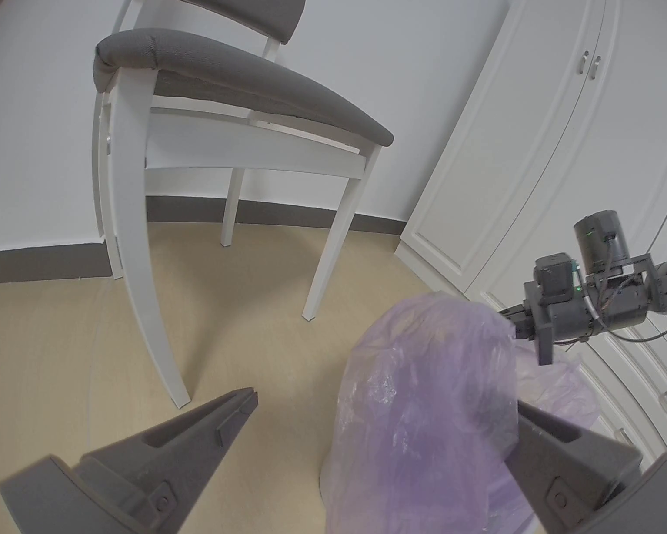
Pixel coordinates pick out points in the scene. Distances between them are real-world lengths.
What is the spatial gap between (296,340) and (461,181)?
0.803 m

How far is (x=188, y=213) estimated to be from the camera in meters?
0.705

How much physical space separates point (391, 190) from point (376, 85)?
0.506 meters

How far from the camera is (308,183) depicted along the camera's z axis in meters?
0.877

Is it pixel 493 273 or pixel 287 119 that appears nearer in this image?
pixel 287 119

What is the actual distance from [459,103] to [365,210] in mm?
772

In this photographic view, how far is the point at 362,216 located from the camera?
1.118m

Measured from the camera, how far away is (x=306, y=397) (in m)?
0.381

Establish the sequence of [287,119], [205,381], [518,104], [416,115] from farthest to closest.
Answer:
[416,115] > [518,104] > [287,119] > [205,381]

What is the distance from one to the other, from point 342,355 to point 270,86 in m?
0.490

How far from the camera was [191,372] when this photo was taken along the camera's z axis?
1.132ft

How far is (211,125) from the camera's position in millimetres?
146

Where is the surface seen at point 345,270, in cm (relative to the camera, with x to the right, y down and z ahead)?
(4.4, 1.4, 80.2)

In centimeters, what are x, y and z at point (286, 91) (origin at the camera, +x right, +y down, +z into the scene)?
(-3.8, -13.6, 14.8)

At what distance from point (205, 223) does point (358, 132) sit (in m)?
0.697

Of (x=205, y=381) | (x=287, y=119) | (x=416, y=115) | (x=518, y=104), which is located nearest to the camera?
(x=205, y=381)

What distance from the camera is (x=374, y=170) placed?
3.213 ft

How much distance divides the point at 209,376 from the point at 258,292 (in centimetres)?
25.6

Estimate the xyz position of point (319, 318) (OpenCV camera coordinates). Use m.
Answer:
(-0.037, 0.131, 0.565)

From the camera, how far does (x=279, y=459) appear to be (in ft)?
0.903

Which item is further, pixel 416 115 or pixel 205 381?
pixel 416 115

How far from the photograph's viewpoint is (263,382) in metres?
0.380

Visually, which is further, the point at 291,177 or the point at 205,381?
the point at 291,177
